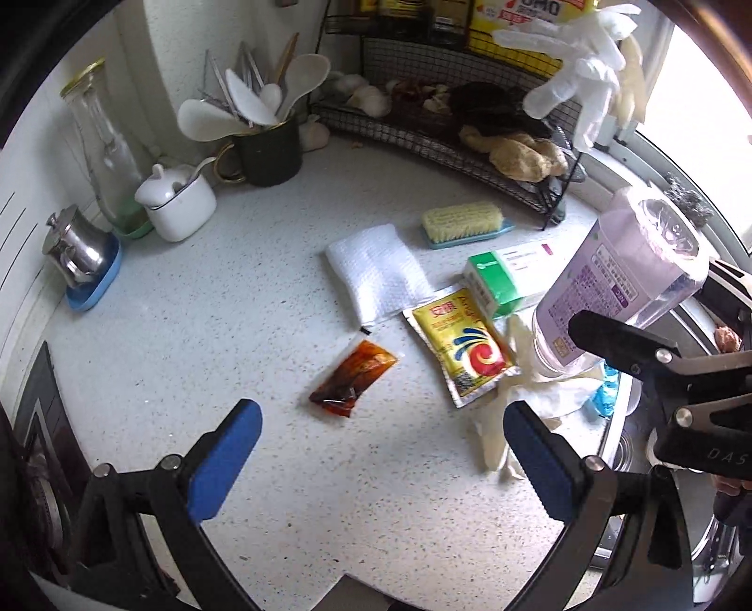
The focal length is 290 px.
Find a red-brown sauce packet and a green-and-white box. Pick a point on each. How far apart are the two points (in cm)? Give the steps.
Red-brown sauce packet: at (353, 379), depth ~ 21.6 cm
Green-and-white box: at (498, 282), depth ~ 24.1 cm
Gap in the image plane ~ 14.9 cm
Depth gap = 24.1 - 21.6 = 2.5 cm
Straight-line distance = sqrt(gap in the image plane**2 + depth gap**2) = sqrt(14.9**2 + 2.5**2) = 15.1 cm
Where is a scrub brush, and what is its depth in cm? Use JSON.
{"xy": [463, 221], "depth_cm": 27.6}
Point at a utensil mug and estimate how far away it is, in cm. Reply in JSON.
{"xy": [268, 151], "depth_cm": 28.7}
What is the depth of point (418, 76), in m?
0.331
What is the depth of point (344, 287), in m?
0.266
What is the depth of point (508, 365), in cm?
22.9
